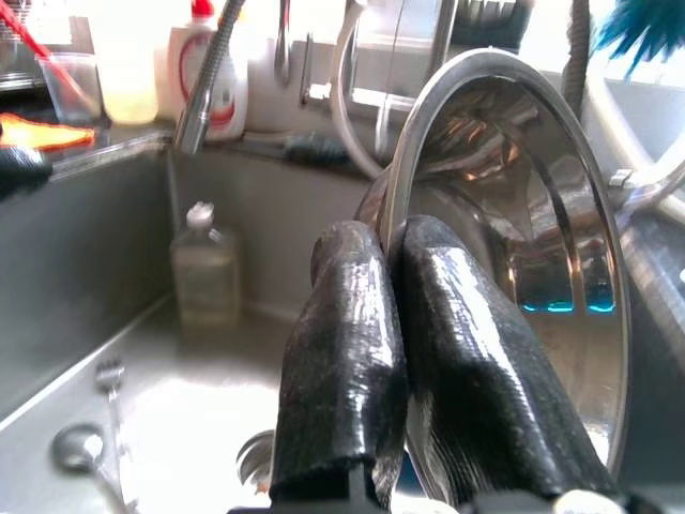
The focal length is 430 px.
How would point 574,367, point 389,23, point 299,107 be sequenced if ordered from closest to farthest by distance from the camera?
point 574,367
point 389,23
point 299,107

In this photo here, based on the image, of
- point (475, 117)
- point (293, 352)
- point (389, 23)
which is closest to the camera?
point (293, 352)

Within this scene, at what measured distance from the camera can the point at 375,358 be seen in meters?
0.058

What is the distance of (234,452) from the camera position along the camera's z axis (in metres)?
0.412

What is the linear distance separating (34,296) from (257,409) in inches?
9.86

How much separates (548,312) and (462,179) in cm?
7.1

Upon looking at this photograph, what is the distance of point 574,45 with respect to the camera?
338mm

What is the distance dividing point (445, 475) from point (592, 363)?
14.7cm

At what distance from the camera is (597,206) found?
0.175 meters

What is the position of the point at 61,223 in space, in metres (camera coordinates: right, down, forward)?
(-0.278, -0.030, 0.417)

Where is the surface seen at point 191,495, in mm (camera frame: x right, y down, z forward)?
(-132, 213, 369)

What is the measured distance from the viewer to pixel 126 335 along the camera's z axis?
0.521 metres

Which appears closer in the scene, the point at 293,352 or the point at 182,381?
the point at 293,352

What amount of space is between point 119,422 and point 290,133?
37.0 centimetres

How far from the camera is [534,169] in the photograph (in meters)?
0.178

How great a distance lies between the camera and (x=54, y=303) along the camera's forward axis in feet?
1.403

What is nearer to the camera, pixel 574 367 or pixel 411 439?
pixel 411 439

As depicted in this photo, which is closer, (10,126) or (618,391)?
(618,391)

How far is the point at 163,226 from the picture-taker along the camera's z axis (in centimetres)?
54.2

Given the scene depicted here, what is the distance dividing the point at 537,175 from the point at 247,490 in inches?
14.11

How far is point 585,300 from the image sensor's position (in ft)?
0.596

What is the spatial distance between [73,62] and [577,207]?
0.602m

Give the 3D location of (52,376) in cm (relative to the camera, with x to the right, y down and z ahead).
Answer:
(-30.7, 13.1, 44.5)
